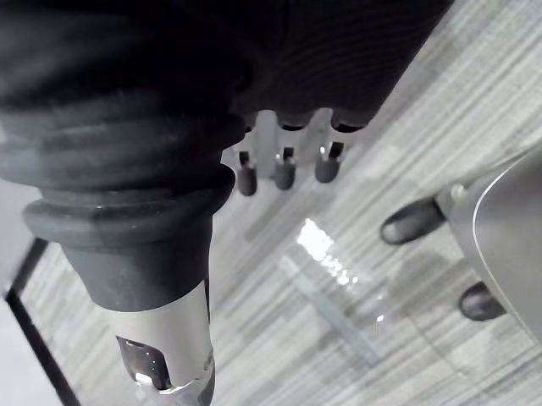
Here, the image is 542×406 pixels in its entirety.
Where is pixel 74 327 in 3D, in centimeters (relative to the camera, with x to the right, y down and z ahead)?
(-75.5, 45.9, 101.3)

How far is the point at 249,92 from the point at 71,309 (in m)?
1.278

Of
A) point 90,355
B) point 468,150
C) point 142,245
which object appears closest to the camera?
point 142,245

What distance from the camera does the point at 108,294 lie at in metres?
0.074

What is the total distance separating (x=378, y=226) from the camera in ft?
1.800

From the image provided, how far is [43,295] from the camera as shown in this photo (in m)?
1.097

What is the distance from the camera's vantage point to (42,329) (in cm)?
102.5

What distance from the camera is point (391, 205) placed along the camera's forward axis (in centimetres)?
53.8

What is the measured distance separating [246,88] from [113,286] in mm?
66

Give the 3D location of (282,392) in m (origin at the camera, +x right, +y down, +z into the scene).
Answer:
(0.047, 0.458, 0.648)

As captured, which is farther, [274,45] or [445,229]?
[445,229]

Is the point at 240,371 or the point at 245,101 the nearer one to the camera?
the point at 245,101

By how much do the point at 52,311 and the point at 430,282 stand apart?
4.541 feet

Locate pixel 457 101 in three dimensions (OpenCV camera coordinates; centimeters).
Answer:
(37.6, -21.5, 49.2)

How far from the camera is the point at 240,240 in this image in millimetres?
670

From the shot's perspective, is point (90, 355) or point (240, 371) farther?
point (90, 355)

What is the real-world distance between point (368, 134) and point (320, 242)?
259mm

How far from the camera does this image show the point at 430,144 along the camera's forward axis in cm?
50.9

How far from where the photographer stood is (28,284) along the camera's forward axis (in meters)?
1.113

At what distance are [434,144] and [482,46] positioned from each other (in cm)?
19.7

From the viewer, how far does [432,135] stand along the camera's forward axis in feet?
1.666

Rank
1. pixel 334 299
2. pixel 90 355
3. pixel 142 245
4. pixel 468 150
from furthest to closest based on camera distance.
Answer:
1. pixel 90 355
2. pixel 334 299
3. pixel 468 150
4. pixel 142 245

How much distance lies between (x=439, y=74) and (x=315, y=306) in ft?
1.821
